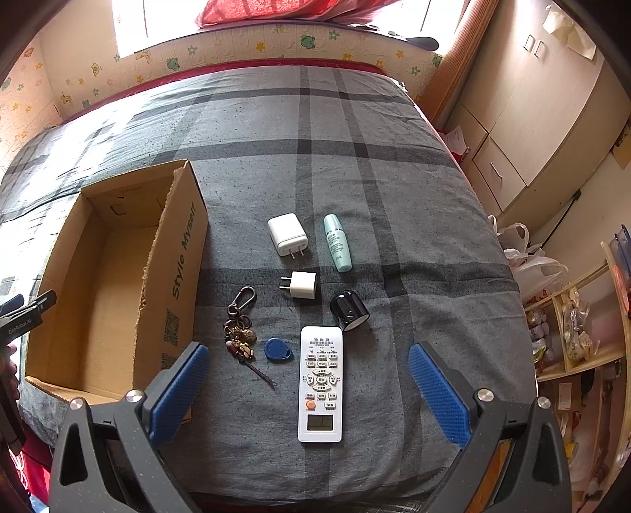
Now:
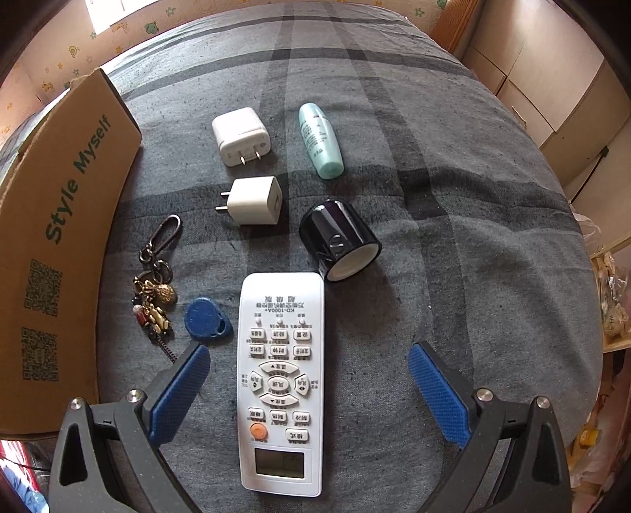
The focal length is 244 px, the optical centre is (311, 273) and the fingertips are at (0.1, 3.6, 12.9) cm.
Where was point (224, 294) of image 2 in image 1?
[287, 336]
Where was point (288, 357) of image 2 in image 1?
[326, 366]
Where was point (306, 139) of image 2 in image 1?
[330, 246]
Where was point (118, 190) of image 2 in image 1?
[199, 259]
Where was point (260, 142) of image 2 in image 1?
[302, 243]
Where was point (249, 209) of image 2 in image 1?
[302, 292]
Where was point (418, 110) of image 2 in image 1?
[400, 212]
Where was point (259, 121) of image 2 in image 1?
[301, 228]
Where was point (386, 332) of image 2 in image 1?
[371, 356]
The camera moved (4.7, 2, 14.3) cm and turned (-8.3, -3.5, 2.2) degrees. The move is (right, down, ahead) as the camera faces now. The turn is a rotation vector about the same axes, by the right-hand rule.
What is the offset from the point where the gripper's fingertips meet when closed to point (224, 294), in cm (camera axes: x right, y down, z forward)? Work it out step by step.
Same point in image 1: (287, 336)
Lens distortion: small
Corrected for the turn = (287, 336) rotated by (8.3, 3.5, -2.2) degrees = (304, 300)
Parallax in x = 304 − 224 = 80 px
Pixels from centre = 304 − 311 = -7 px
Depth = (focal length × move right − pixels from centre × move ahead) ÷ parallax = (244 × 4.7 − (-7) × 14.3) ÷ 80 = (1146.8 − (-100.1)) ÷ 80 = 1246.9 ÷ 80 = 15.6 cm
Right of the camera ≈ -5.8 cm
Down from the camera ≈ 1.4 cm
From the fingertips = (right, down, depth) − fingertips = (-5.8, 1.4, 15.6) − (0.1, 3.6, 12.9) = (-5.9, -2.2, 2.7) cm
Between the fingers? no
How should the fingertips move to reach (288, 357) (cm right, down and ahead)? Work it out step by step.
Same point in image 1: (326, 366)
Lens distortion: small
Corrected for the turn = (326, 366) rotated by (8.3, 3.5, -2.2) degrees = (343, 327)
Parallax in x = 343 − 288 = 55 px
Pixels from centre = 343 − 311 = 32 px
Depth = (focal length × move right − pixels from centre × move ahead) ÷ parallax = (244 × 4.7 − 32 × 14.3) ÷ 55 = (1146.8 − 457.6) ÷ 55 = 689.2 ÷ 55 = 12.5 cm
Right of the camera ≈ -1.2 cm
Down from the camera ≈ 4.5 cm
From the fingertips = (right, down, depth) − fingertips = (-1.2, 4.5, 12.5) − (0.1, 3.6, 12.9) = (-1.3, 0.9, -0.4) cm
Between the fingers? yes
